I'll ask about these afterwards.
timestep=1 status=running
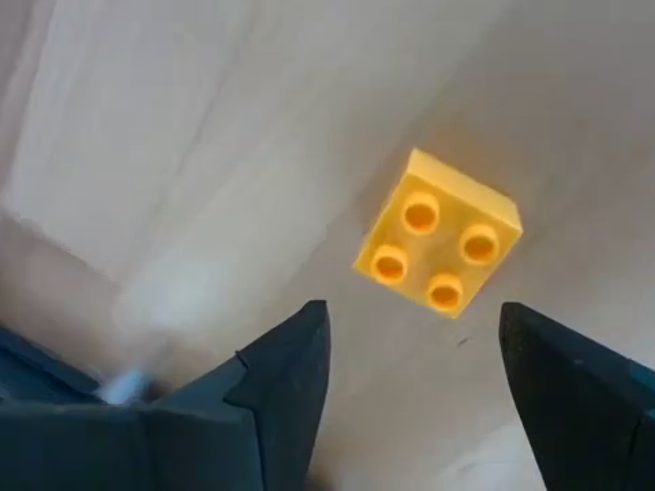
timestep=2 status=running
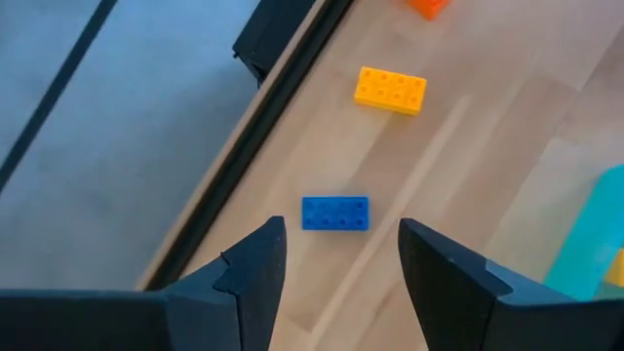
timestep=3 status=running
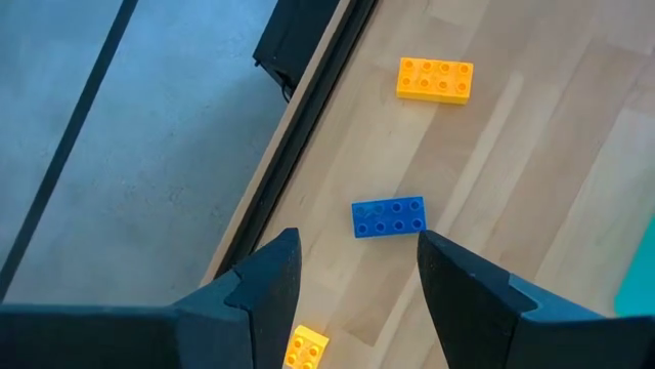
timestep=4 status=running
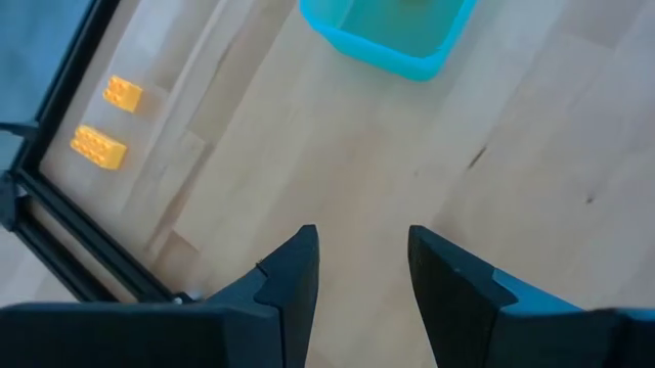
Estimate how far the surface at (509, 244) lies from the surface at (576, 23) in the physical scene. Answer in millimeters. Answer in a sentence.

The vector from the surface at (576, 23) to the surface at (509, 244) has a length of 188 millimeters.

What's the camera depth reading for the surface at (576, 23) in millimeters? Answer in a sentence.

In camera coordinates, the surface at (576, 23) has a depth of 268 millimeters.

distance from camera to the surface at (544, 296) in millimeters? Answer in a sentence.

The image puts the surface at (544, 296) at a depth of 62 millimeters.

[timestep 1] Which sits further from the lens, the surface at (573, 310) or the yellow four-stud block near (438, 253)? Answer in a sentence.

Between the surface at (573, 310) and the yellow four-stud block near (438, 253), the one that lies farther from the camera is the surface at (573, 310).

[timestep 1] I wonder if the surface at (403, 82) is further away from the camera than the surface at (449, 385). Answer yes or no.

no

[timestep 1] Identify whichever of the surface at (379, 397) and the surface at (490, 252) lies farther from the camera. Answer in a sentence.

Given the surface at (379, 397) and the surface at (490, 252), the farther one from the lens is the surface at (379, 397).

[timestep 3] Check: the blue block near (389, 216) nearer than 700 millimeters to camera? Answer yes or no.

yes

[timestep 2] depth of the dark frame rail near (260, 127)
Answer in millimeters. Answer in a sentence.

The image puts the dark frame rail near (260, 127) at a depth of 330 millimeters.

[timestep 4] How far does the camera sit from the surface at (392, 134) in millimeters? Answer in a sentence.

From where the picture was taken, the surface at (392, 134) is about 307 millimeters away.

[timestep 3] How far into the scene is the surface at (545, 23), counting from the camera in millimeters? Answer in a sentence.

Measured from the camera, the surface at (545, 23) is 303 millimeters away.

